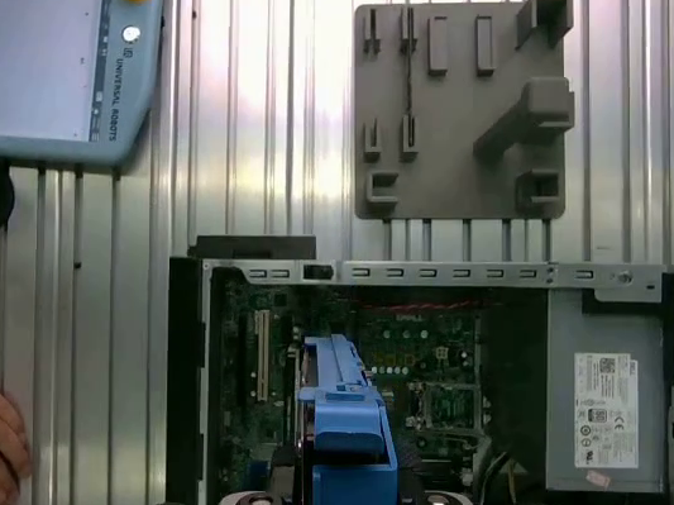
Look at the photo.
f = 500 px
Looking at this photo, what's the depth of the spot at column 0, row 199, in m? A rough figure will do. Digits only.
0.50
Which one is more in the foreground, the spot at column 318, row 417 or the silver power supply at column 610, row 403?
spot at column 318, row 417
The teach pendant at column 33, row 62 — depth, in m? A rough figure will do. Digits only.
0.49
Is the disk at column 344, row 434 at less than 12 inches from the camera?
Yes
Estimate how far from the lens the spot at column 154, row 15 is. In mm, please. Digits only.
484
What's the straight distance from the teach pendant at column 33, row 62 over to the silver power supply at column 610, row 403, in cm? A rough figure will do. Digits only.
59
